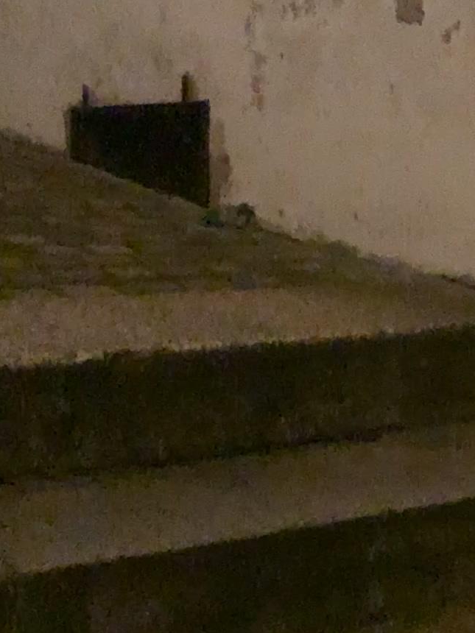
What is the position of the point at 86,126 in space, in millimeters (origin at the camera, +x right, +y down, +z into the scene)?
(-424, -533, 3456)

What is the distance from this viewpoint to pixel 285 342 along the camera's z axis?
1.70 m

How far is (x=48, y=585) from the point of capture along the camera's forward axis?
4.18ft

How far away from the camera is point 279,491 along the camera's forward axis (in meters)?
1.53

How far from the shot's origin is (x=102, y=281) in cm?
203

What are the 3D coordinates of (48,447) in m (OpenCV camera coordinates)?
(-0.25, 0.17, 1.54)

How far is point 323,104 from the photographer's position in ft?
8.21

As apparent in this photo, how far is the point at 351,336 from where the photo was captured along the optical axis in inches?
69.0

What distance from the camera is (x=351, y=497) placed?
4.95 ft

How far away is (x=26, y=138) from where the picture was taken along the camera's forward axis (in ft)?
12.8

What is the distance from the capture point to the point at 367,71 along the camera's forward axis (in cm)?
236
